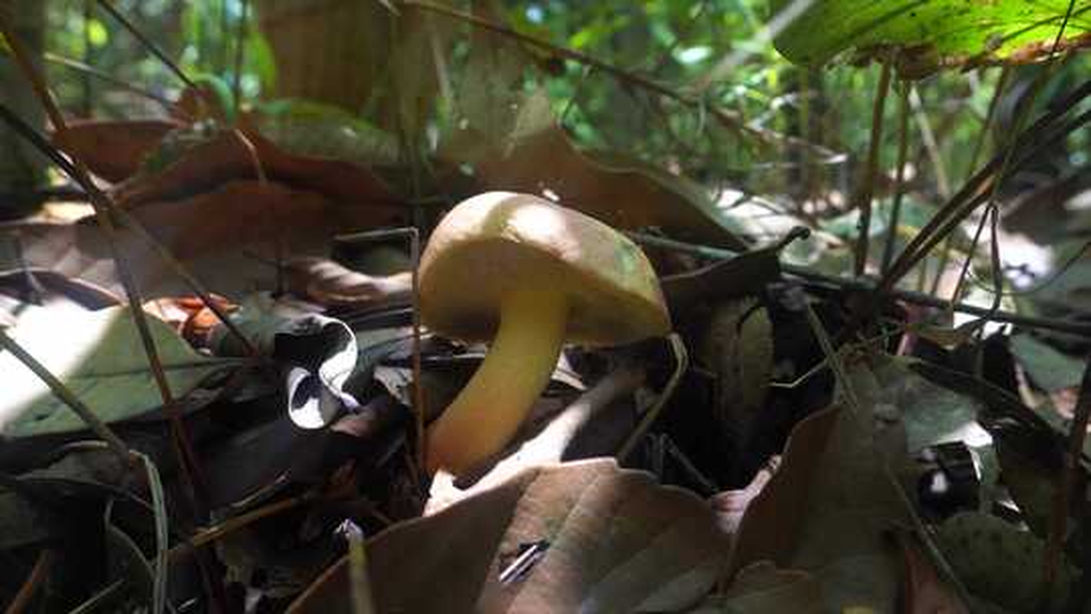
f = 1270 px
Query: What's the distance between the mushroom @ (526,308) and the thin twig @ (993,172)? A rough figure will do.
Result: Roughly 0.13 m.
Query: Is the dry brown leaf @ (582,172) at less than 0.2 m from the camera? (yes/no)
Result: no
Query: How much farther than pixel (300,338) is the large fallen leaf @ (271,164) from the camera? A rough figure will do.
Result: Looks like 0.08 m.
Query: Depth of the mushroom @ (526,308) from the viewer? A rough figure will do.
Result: 0.29 m or so.
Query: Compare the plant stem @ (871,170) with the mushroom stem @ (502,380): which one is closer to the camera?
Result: The mushroom stem is closer to the camera.
